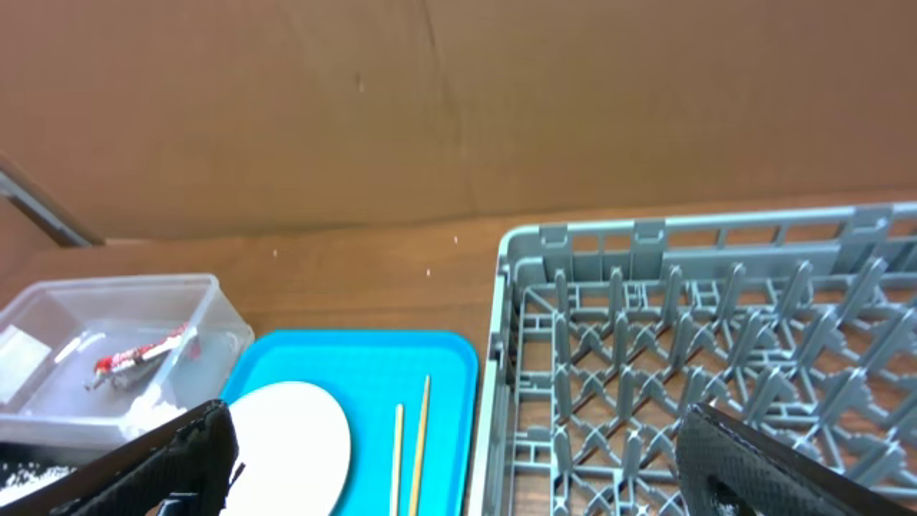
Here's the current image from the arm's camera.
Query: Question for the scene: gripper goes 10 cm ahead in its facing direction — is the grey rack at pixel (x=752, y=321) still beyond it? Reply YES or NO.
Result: YES
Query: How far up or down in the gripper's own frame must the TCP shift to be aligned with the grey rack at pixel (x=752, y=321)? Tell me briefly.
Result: Shift 13.7 cm down.
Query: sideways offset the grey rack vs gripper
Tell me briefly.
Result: 24.6 cm right, approximately.
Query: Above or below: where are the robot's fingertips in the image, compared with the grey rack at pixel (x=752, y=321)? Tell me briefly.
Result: The robot's fingertips appear below the grey rack at pixel (x=752, y=321) in the image.
